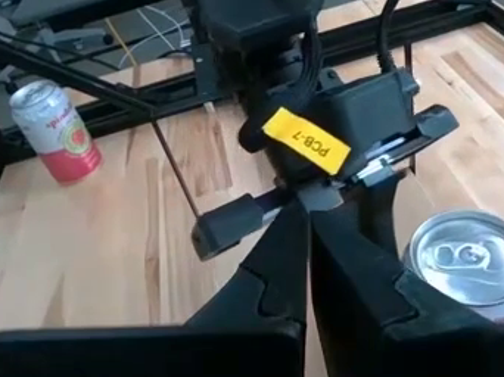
Does the can at <47, 120> measure less than 0.032 meters from side to side? Return a boolean. -> false
How far is the can at <47, 120> from me, looking through this camera? A rough figure will do. -> 0.55 meters
What's the physical length of the can at <47, 120>? A rough figure will do. -> 0.13 meters
